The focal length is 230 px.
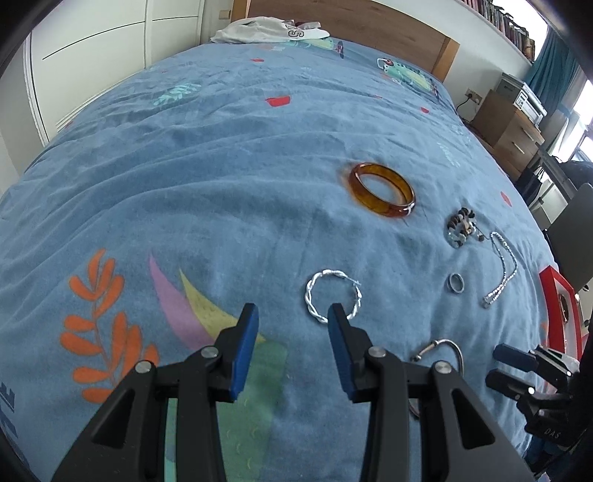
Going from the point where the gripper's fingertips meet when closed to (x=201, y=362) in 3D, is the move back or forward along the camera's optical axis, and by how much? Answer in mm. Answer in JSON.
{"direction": "back", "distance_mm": 61}

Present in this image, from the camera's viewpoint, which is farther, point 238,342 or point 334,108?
point 334,108

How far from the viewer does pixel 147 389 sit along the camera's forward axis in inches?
2.08

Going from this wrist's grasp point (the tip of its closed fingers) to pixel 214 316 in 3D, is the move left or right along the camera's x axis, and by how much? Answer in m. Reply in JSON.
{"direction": "left", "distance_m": 0.048}

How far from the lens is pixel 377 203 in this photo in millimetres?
201

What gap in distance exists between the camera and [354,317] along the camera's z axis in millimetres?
146

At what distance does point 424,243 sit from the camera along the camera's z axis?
0.629 ft

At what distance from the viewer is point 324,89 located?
376 mm

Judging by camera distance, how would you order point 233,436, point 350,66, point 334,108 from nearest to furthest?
point 233,436 → point 334,108 → point 350,66

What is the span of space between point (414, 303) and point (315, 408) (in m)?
0.109

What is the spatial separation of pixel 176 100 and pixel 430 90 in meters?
1.242

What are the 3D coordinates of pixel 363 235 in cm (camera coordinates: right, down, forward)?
(5.7, -1.2, 18.0)

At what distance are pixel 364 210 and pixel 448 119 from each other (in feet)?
2.628

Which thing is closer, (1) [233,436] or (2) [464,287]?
(1) [233,436]

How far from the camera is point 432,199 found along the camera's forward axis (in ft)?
0.762

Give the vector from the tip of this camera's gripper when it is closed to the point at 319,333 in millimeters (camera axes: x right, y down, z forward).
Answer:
(17, 18, 6)

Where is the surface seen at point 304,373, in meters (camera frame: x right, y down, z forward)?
(0.007, 0.075, 0.123)

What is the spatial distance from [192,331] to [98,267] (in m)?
0.093

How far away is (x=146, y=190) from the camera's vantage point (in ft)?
0.535

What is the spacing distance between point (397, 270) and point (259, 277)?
10.9 cm

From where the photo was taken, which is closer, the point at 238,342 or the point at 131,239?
the point at 238,342

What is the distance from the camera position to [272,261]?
15.4 centimetres

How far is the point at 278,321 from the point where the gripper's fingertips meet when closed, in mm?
14

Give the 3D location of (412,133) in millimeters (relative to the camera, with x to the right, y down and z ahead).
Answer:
(228, -223, 351)

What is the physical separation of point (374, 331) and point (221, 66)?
62.3 cm

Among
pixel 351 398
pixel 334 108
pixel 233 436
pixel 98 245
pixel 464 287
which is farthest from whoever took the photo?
pixel 334 108

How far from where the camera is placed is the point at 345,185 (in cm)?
21.0
